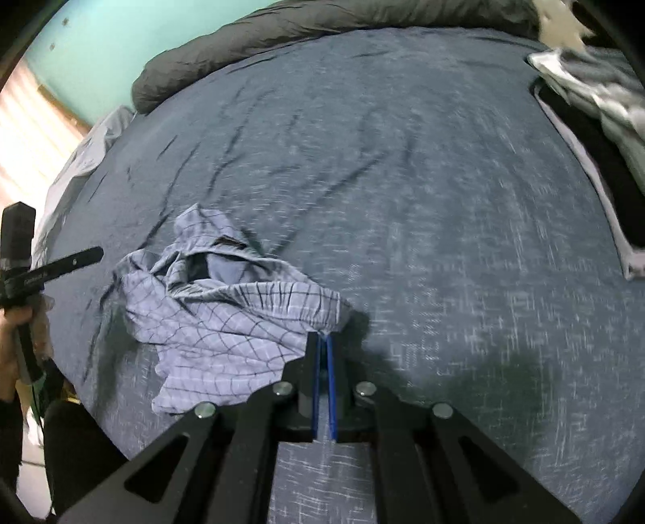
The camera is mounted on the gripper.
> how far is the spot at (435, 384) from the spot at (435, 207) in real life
14.5 cm
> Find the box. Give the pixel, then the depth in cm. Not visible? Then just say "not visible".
not visible
